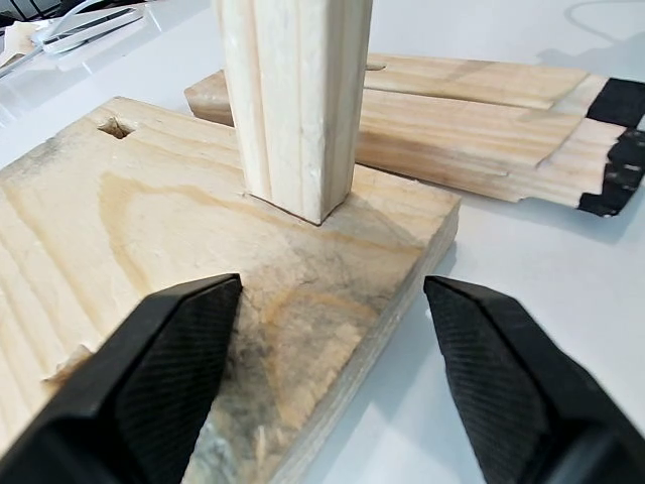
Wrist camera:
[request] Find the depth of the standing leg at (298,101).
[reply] 3.5 in
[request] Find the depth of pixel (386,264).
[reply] 3.9 in
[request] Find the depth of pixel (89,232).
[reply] 5.1 in
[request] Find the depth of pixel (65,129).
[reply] 7.5 in
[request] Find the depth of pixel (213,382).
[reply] 3.1 in
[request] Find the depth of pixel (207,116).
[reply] 8.9 in
